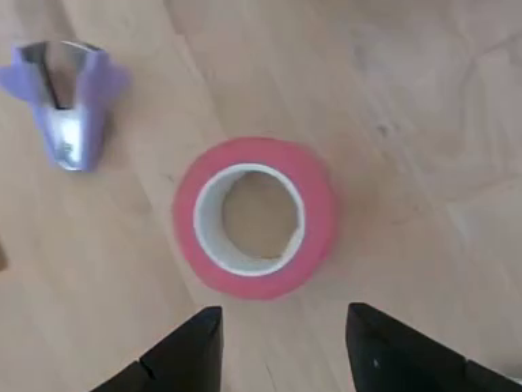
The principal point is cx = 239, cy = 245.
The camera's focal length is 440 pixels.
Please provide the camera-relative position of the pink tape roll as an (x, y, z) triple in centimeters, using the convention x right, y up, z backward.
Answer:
(-0.3, -1.0, -17.1)
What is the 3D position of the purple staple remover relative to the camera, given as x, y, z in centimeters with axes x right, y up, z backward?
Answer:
(-7.6, 5.3, -19.4)
